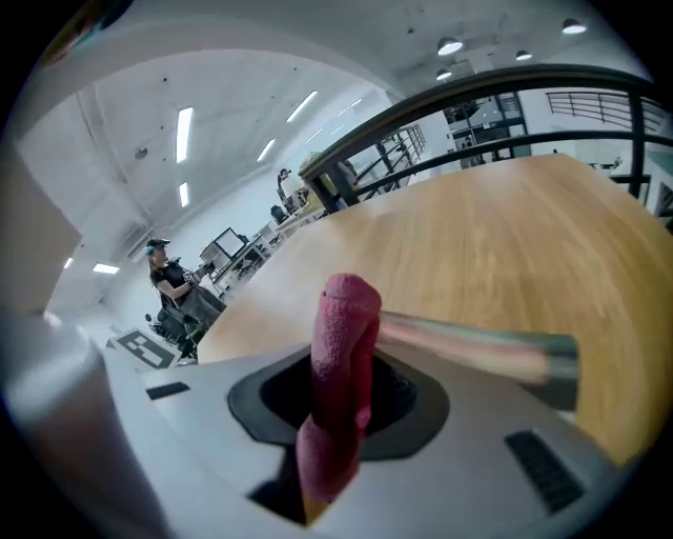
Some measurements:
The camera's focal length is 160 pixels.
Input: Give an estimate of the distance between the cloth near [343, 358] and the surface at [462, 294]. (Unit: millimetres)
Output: roughly 154 millimetres
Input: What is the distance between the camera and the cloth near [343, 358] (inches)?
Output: About 2.8 inches.
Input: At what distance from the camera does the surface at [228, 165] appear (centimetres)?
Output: 441.2 centimetres, roughly.
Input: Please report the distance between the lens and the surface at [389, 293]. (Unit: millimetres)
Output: The depth is 210 millimetres.
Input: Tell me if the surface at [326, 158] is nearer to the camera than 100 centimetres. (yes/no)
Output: yes
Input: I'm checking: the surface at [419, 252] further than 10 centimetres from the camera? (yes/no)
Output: yes
